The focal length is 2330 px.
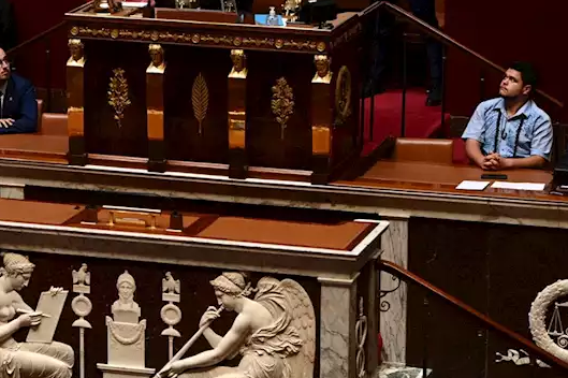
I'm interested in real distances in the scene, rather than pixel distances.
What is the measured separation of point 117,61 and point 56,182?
2.54 ft

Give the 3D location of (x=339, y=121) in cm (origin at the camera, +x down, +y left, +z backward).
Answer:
(-37, -31, -1292)

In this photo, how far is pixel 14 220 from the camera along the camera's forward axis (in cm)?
1180

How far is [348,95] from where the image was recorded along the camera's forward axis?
1308 cm

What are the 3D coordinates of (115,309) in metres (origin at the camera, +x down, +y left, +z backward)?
(0.61, 0.85, -11.68)

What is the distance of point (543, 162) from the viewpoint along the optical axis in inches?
515

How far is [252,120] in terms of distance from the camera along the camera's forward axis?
42.4ft

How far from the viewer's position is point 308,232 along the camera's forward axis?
11669 millimetres

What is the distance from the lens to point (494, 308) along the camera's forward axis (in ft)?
41.3

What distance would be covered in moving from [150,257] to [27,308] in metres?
0.73

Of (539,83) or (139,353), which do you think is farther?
(539,83)

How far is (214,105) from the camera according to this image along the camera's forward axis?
12.9 meters

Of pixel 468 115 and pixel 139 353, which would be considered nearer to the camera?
pixel 139 353

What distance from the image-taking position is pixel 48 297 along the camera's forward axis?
11750 mm

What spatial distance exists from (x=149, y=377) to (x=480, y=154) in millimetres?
2530

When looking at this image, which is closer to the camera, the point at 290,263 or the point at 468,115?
the point at 290,263

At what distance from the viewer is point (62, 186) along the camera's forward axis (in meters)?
13.1

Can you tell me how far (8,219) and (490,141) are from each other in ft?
9.63

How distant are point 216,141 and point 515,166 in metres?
1.67

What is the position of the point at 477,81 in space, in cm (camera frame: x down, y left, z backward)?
(-66, -119, -1438)

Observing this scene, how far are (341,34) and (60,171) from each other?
1773 millimetres
